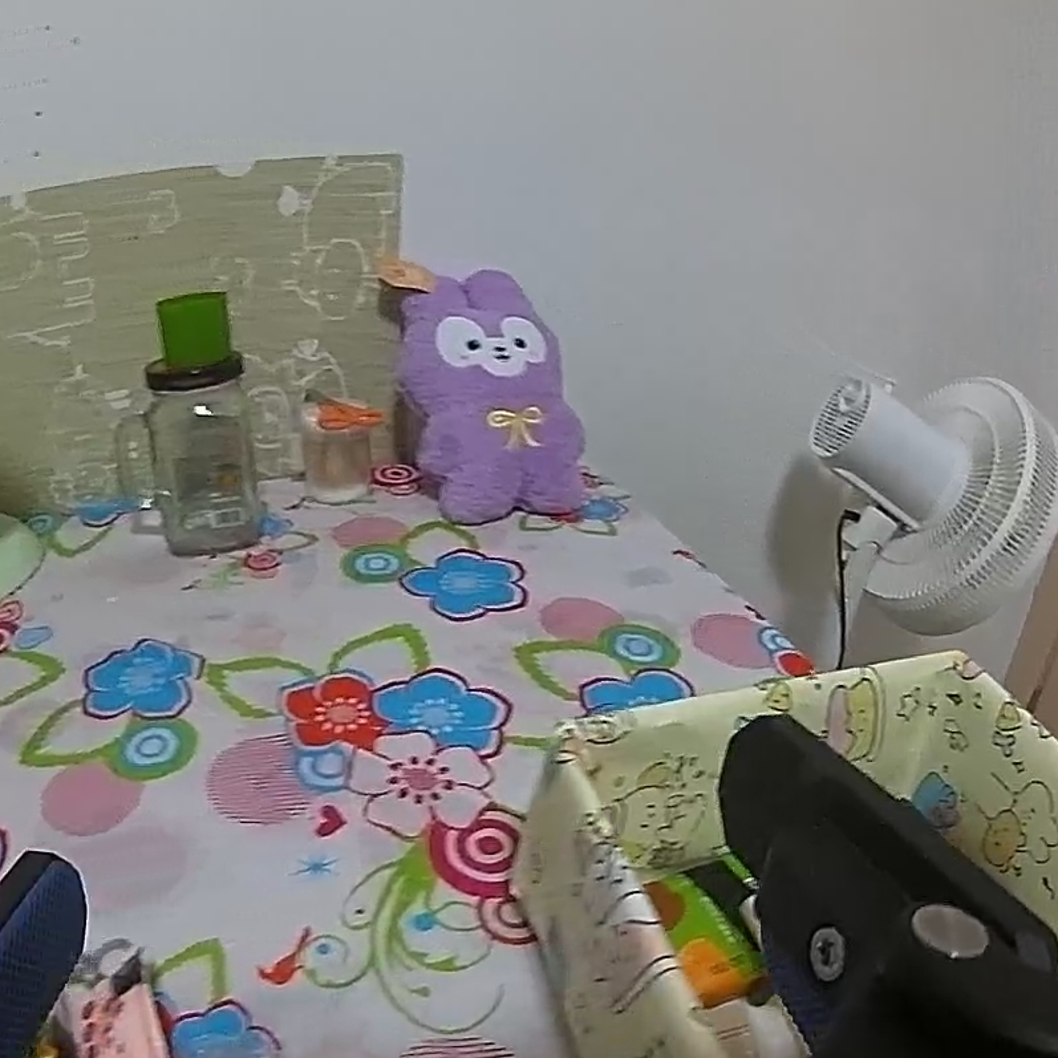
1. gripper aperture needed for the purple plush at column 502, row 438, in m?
roughly 0.12 m
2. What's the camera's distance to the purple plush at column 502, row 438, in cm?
roughly 60 cm
